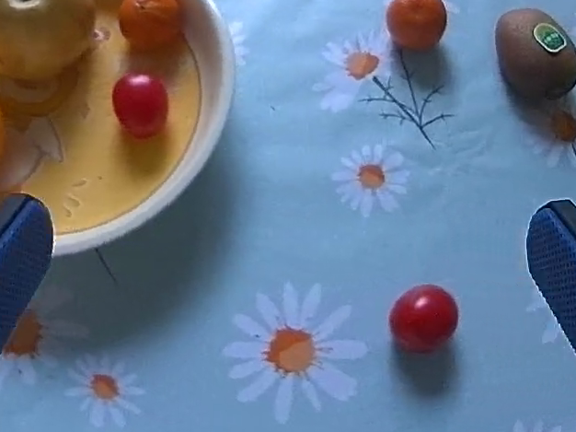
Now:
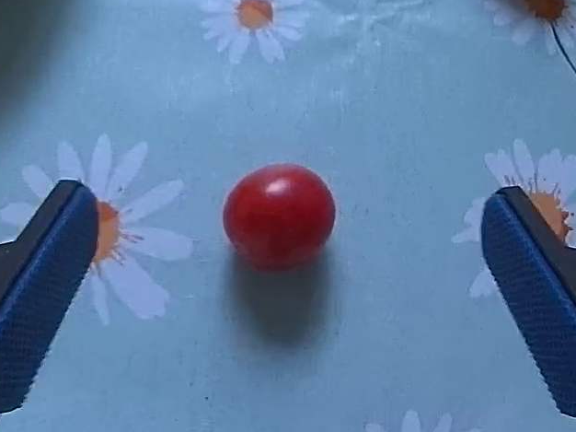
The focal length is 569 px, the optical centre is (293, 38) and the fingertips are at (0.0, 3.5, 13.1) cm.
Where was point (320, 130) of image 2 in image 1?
[434, 254]
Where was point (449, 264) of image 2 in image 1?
[527, 326]
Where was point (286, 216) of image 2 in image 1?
[429, 318]
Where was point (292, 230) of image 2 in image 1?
[434, 327]
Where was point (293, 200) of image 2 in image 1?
[432, 308]
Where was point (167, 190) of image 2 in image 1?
[341, 313]
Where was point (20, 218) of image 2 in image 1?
[240, 352]
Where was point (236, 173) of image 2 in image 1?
[392, 296]
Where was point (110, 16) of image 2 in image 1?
[267, 194]
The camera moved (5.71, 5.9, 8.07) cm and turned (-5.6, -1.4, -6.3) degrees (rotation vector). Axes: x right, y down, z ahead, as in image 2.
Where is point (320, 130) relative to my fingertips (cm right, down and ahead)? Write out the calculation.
Match in image 1: (434, 254)
Lens distortion: too large to triangulate
Depth ≈ 19.5 cm
Right of the camera = (x - centre x) · depth / focal length = (320 - 293) · 19.5 / 569 = 0.9 cm
Down from the camera = (y - centre y) · depth / focal length = (130 - 38) · 19.5 / 569 = 3.2 cm
Offset = (right, down, depth) - fingertips = (0.9, 3.2, 19.5) - (0.0, 3.5, 13.1) = (0.9, -0.3, 6.4) cm
Would the fingertips close on that exact spot? no
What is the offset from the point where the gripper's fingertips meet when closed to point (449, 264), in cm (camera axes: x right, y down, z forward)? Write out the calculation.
Match in image 1: (527, 326)
Lens distortion: too large to triangulate
Depth ≈ 17.2 cm
Right of the camera ≈ 5.2 cm
Down from the camera ≈ 7.5 cm
Offset = (right, down, depth) - fingertips = (5.2, 7.5, 17.2) - (0.0, 3.5, 13.1) = (5.2, 4.0, 4.1) cm
Would the fingertips close on that exact spot? no
